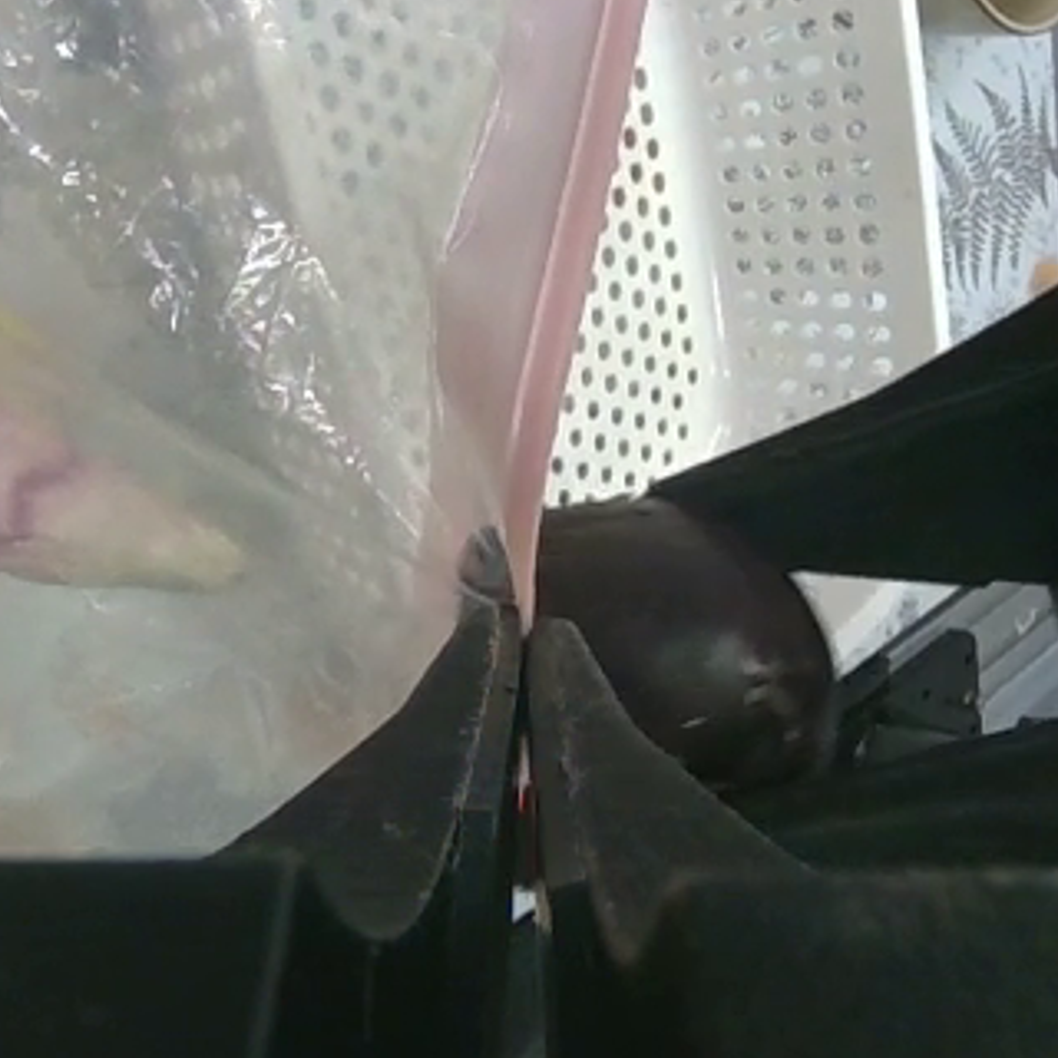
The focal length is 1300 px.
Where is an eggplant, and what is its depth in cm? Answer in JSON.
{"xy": [709, 643], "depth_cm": 16.4}
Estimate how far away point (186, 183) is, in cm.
32.0
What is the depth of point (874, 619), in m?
0.435
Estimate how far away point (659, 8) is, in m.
0.445
